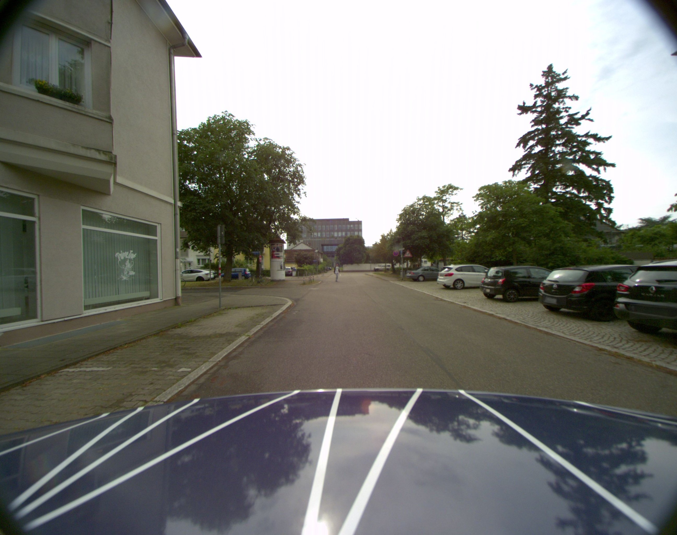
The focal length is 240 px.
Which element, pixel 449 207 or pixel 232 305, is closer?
pixel 232 305

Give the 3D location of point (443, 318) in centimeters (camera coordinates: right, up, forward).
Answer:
(335, -154, 767)

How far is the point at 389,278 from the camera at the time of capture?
29.0m

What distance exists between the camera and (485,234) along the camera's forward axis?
17.3 m

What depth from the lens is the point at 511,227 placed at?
16.0 m

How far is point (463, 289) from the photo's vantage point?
1501 centimetres

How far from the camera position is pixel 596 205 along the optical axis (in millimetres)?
31445

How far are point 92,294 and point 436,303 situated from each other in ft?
39.0

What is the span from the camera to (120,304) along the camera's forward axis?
22.8 feet

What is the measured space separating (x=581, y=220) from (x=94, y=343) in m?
48.6

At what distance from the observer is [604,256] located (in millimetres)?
19460

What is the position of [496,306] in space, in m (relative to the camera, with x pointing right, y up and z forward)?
(6.26, -1.44, 9.50)

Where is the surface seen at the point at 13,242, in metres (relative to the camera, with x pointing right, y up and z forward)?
(-6.63, 0.56, 4.83)

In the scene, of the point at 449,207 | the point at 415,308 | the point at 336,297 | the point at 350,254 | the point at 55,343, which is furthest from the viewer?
the point at 350,254

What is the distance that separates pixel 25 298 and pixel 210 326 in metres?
3.57

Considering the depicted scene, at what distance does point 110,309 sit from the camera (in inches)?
256

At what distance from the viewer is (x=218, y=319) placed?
25.1 feet

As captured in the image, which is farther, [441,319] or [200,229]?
[200,229]

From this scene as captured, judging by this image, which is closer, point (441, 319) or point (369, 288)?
point (441, 319)

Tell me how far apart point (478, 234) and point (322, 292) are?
530 inches

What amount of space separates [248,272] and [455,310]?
96.3 ft

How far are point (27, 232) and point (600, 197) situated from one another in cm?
4793

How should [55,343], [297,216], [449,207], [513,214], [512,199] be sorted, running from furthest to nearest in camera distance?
[449,207] → [297,216] → [512,199] → [513,214] → [55,343]
